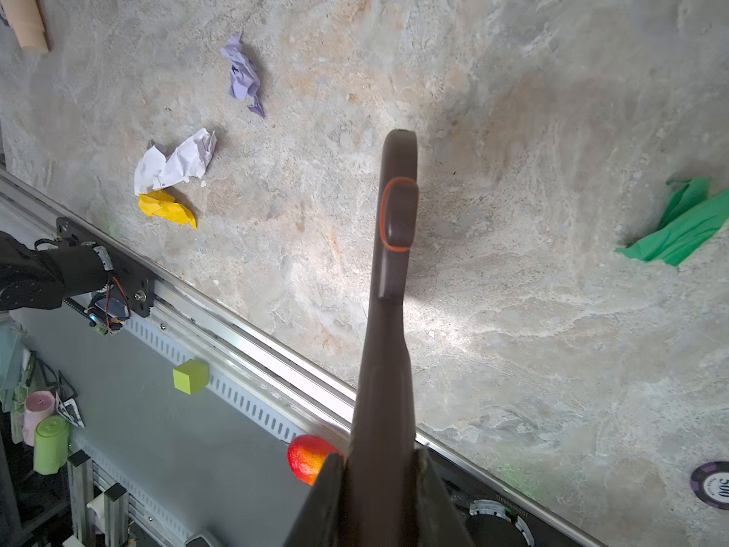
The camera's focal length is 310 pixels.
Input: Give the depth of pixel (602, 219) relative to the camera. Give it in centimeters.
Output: 22.8 centimeters.
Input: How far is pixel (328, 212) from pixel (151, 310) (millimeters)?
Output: 324 millimeters.
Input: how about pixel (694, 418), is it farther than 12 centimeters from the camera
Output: Yes.
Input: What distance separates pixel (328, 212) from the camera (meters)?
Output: 0.314 meters.
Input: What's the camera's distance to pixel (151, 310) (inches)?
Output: 17.7 inches.
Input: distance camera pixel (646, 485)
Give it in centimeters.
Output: 24.6 centimeters.
